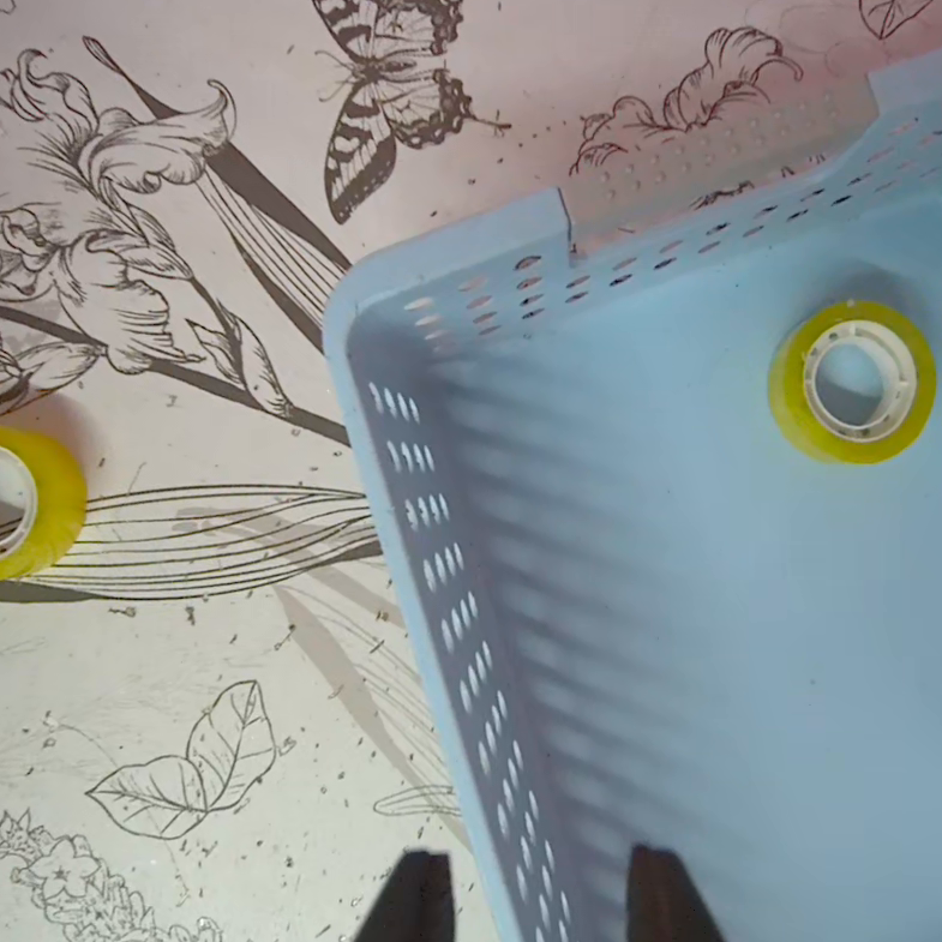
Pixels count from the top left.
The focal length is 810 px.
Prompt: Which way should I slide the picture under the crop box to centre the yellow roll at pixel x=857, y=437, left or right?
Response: left

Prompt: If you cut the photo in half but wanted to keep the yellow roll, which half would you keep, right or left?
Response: right

